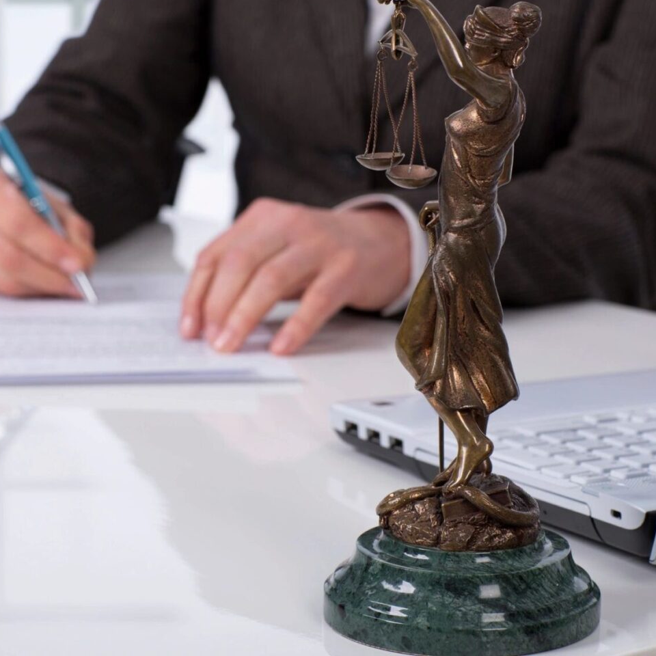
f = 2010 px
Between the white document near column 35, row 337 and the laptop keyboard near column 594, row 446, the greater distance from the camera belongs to the white document.
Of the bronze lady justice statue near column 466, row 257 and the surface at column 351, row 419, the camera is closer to the bronze lady justice statue near column 466, row 257.
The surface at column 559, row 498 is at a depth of 86.9 centimetres.
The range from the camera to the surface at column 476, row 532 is 76.9 centimetres.
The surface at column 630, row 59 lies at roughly 148.8 centimetres from the camera.
